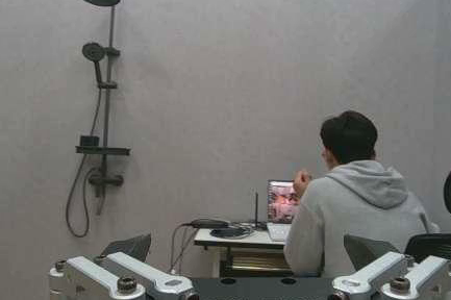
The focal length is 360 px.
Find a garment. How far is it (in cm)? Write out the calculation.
Position in the image: (361, 198)
Opposite edges: (285, 254), (406, 188)
Size in pixels = √((406 − 285)² + (254 − 188)²) = 138 px
True size ≈ 42.9 cm
Depth = focal length × true size ÷ size in pixels = 360 × 42.9 ÷ 138 = 111.9 cm
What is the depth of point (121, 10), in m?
1.995
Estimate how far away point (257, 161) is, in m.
1.951
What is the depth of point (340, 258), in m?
1.034
